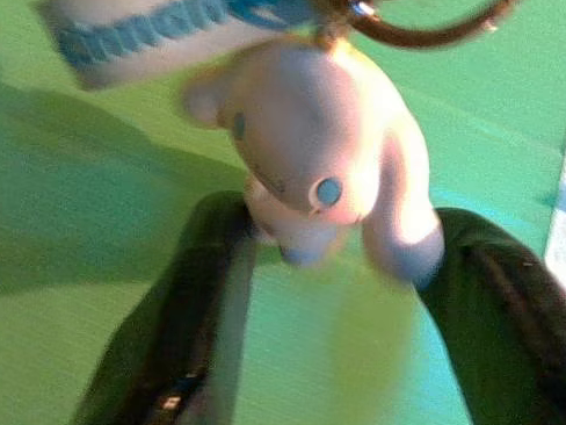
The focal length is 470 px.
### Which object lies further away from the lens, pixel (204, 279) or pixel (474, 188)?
pixel (474, 188)

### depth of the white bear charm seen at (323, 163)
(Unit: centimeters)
approx. 7.3 cm

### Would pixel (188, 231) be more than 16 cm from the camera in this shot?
no

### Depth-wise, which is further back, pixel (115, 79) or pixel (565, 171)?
pixel (565, 171)

